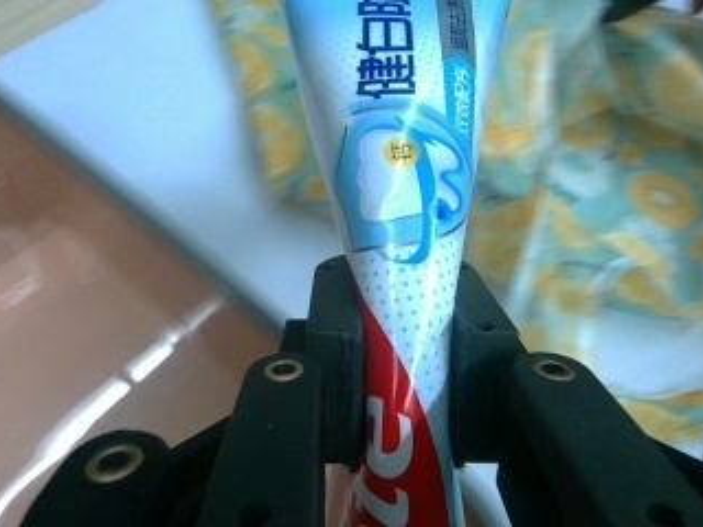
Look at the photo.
Prompt: Please report the distance between the lens and pixel (14, 319). Give it in centimeters.
Response: Approx. 21 centimetres.

Prompt: Please report the distance between the lens and the tube at pixel (398, 185). Give it in centimeters.
Response: Approx. 8 centimetres.

Prompt: Please report the distance between the lens and pixel (247, 240). Give it in centimeters.
Response: Approx. 25 centimetres.

Prompt: Please report the distance between the lens and pixel (583, 176). Give it in centimeters.
Response: Approx. 31 centimetres.

Prompt: Please report the distance between the lens and pixel (308, 380). Give it in centimeters.
Response: Approx. 7 centimetres.

Prompt: Please report the distance between the lens and pixel (407, 227). Give it in centimeters.
Response: Approx. 8 centimetres.

Prompt: Tell me the distance from the viewpoint to pixel (447, 132). Give it in centimeters.
Response: Approx. 8 centimetres.

Prompt: Please verify whether the lens is less than 60 centimetres from pixel (251, 220).
Response: Yes.

